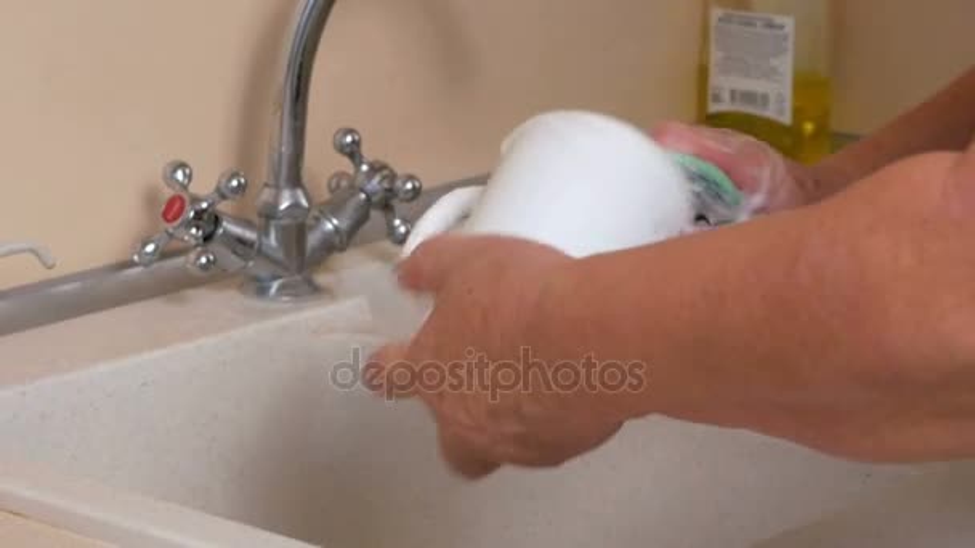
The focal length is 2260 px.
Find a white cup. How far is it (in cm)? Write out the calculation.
Position in the image: (570, 188)
Endpoints: (416, 223), (685, 178)
Size in pixels = √((685 - 416)² + (223 - 178)²) = 273 px
Real size ≈ 11.4 cm
Depth = focal length × real size / size in pixels = 2260 × 11.4 / 273 = 94.4 cm
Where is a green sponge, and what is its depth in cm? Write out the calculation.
Position in the image: (712, 189)
Endpoints: (672, 151), (736, 220)
Size in pixels = √((736 - 672)² + (220 - 151)²) = 94 px
Real size ≈ 4.1 cm
Depth = focal length × real size / size in pixels = 2260 × 4.1 / 94 = 98.6 cm
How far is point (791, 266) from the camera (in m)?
0.751
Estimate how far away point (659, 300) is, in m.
0.787
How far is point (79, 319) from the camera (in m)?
1.157
